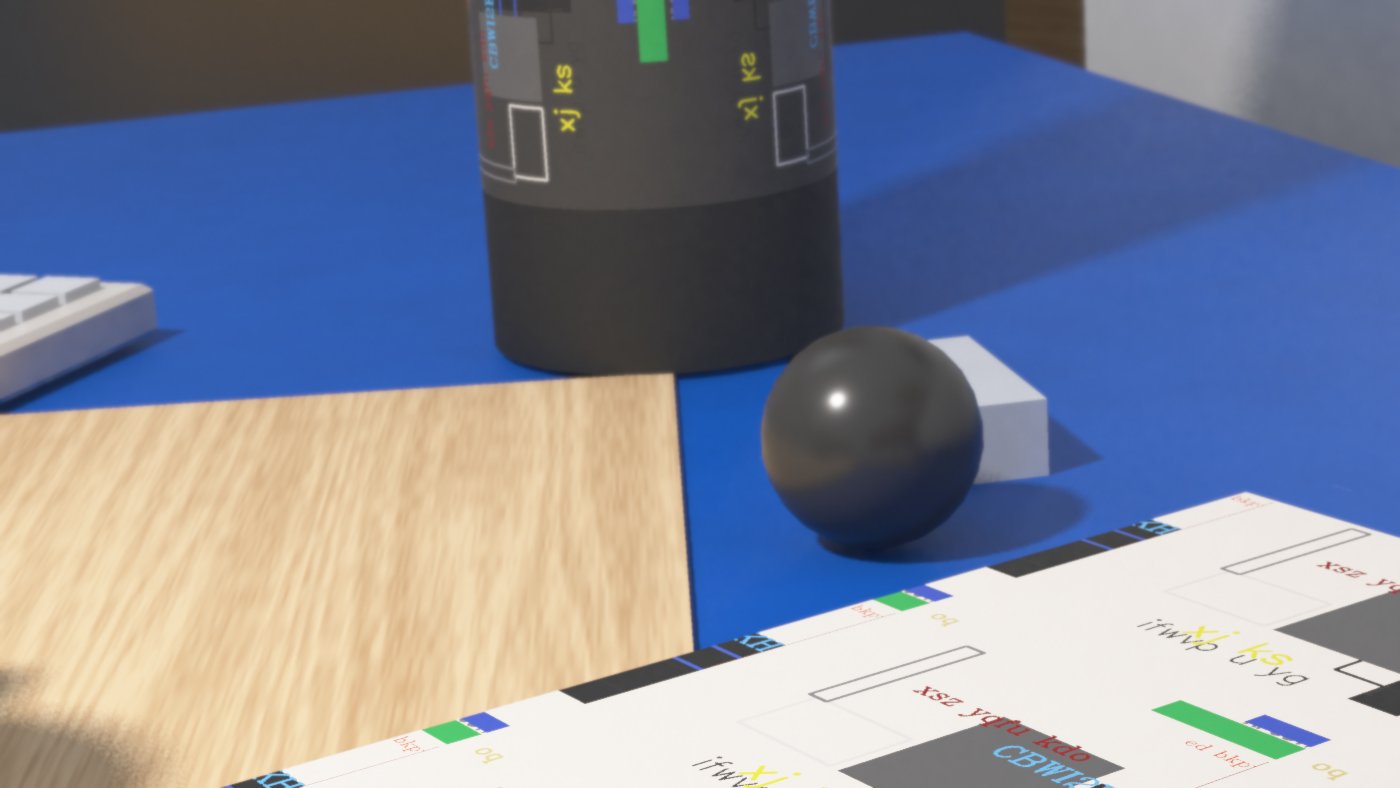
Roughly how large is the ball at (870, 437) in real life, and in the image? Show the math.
Actual size ≈ 4.2 cm
Edges: (793, 515), (950, 358)
Apparent size = sqrt((950 - 793)^2 + (515 - 358)^2) = 222 px
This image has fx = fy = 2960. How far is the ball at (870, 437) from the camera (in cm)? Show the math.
Distance from the camera = focal length * actual size / apparent size = 2960 * 4.2 / 222 = 56.0 cm
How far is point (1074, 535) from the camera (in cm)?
57.3
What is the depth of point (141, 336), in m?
0.765
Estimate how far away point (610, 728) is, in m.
0.404
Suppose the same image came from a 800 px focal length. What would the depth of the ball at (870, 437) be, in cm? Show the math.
Distance from the camera = focal length * actual size / apparent size = 800 * 4.2 / 222 = 15.1 cm
